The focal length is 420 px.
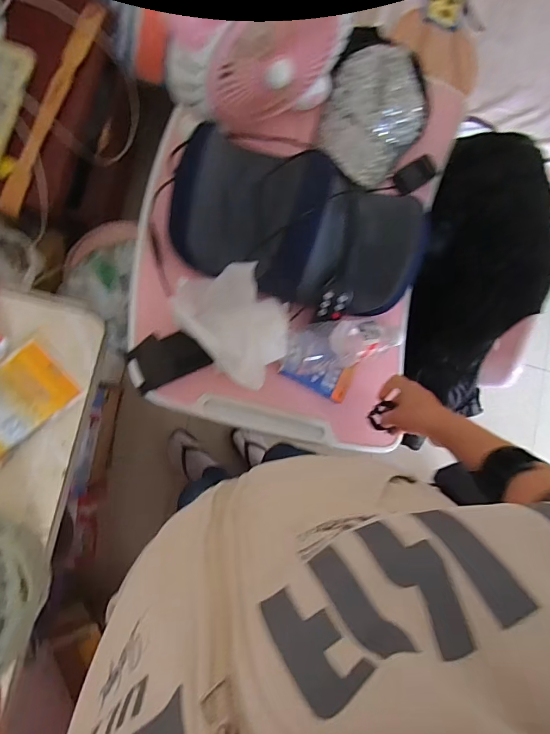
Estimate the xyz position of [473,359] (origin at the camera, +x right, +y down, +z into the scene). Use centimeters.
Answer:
(31.6, -1.3, 67.7)

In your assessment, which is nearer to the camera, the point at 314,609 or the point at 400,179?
the point at 314,609

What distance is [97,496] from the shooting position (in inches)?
45.56

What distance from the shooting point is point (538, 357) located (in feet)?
4.882

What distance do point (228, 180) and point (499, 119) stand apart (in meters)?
0.828

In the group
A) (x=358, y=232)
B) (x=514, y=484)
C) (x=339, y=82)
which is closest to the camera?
(x=514, y=484)

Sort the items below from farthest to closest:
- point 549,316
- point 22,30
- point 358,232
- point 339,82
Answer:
point 549,316 > point 22,30 > point 339,82 > point 358,232

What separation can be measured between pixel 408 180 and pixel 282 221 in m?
0.310

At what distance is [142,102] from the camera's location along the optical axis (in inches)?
36.52

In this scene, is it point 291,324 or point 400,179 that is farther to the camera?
point 400,179

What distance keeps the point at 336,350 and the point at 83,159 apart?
0.627m

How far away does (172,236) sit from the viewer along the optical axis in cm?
58.2

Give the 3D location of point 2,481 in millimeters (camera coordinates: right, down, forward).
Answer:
(-398, 167, 621)

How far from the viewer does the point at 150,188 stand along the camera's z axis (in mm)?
628

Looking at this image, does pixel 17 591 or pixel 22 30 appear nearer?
pixel 17 591

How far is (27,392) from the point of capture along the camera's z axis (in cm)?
61.4

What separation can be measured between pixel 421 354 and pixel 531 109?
2.317 feet

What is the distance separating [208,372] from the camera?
644 millimetres

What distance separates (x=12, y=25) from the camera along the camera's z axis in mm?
778

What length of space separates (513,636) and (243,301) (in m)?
0.509

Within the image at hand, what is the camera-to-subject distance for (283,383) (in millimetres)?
716

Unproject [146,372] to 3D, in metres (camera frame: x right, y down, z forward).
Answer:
(-0.187, 0.008, 0.617)

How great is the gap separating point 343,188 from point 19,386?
1.743 ft
